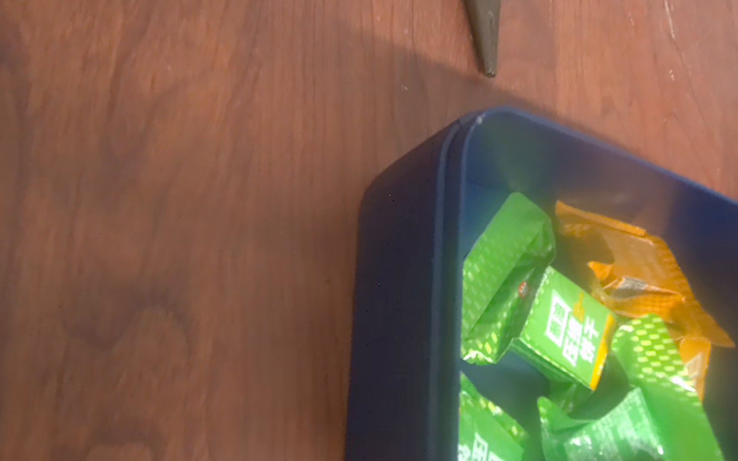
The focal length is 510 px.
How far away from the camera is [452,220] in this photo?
0.132 metres

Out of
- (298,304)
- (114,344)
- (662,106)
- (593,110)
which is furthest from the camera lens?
(662,106)

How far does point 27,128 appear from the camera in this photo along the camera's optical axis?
0.153 metres

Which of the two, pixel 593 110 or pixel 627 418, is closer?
pixel 627 418

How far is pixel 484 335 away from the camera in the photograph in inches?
6.96

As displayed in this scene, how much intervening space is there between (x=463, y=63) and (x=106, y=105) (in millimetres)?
129

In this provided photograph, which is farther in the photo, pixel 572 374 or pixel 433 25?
pixel 433 25

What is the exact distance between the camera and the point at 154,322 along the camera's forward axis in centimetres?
15.4

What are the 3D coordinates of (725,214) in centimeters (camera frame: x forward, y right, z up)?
(20.5, 16.3, 0.8)

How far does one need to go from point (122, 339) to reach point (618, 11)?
0.283 metres

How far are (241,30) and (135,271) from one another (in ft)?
0.256

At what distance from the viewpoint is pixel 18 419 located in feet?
0.456

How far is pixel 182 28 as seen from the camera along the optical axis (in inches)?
6.83

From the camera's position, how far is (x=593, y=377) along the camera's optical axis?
17.8cm

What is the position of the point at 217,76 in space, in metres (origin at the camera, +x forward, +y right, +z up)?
(0.175, -0.044, 0.044)

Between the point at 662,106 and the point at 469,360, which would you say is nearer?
the point at 469,360

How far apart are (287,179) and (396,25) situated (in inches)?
3.01

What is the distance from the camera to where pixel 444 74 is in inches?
8.34

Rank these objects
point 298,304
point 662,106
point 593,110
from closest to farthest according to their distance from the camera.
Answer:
point 298,304, point 593,110, point 662,106

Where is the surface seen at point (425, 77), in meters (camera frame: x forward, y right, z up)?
(0.207, 0.024, 0.056)

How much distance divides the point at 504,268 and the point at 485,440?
61mm

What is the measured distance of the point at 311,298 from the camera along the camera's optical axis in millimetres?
171

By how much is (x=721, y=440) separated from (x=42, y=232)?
27.0 centimetres
